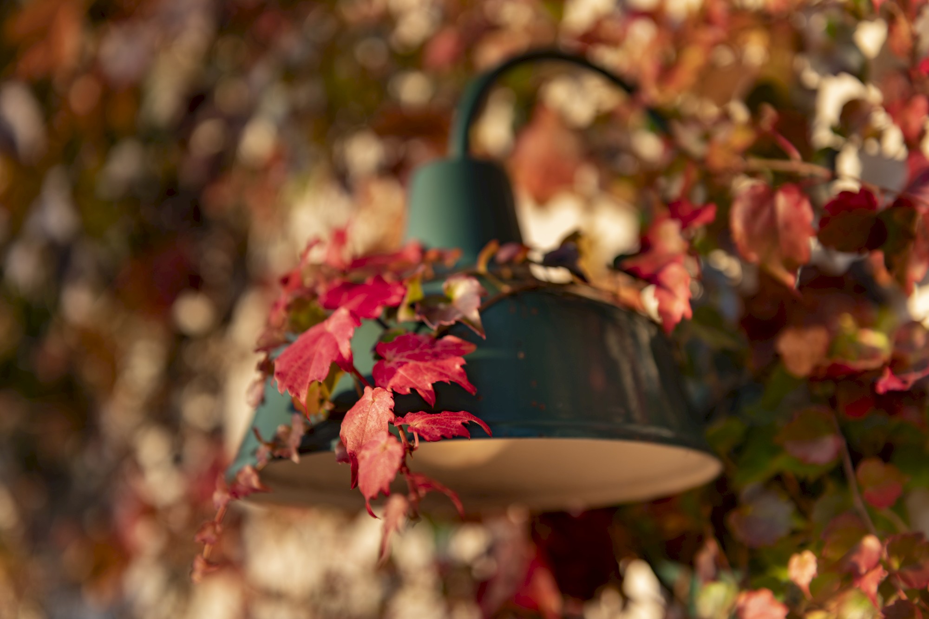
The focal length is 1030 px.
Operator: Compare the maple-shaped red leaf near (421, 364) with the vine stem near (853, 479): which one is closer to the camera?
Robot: It's the maple-shaped red leaf.
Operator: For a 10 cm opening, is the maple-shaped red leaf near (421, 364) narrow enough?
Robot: yes
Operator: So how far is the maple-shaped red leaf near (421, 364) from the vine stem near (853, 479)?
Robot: ~36.0 cm
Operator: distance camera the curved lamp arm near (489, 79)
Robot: Estimated at 85.4 cm.
